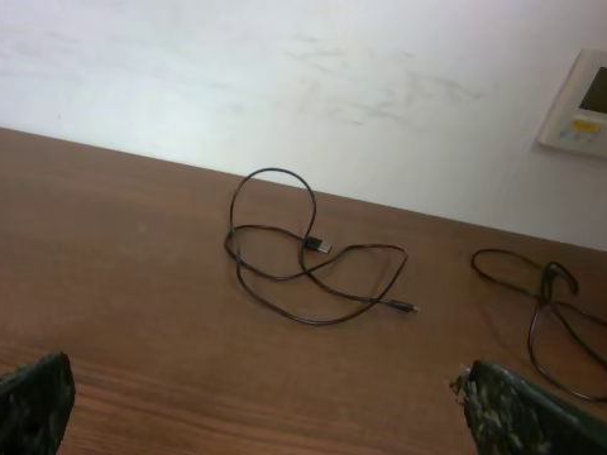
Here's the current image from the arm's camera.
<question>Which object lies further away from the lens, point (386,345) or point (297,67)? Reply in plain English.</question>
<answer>Between point (297,67) and point (386,345), the one that lies farther from the camera is point (297,67).</answer>
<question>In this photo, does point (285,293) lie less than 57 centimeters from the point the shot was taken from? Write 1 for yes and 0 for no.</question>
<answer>1</answer>
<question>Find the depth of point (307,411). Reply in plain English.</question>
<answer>The camera sees point (307,411) at a depth of 29.1 centimeters.</answer>
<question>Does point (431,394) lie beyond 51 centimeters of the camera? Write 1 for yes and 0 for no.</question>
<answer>0</answer>
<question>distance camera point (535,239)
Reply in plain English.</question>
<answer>In camera coordinates, point (535,239) has a depth of 65.7 centimeters.</answer>
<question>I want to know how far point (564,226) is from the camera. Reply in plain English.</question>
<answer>The depth at point (564,226) is 65.8 centimeters.</answer>
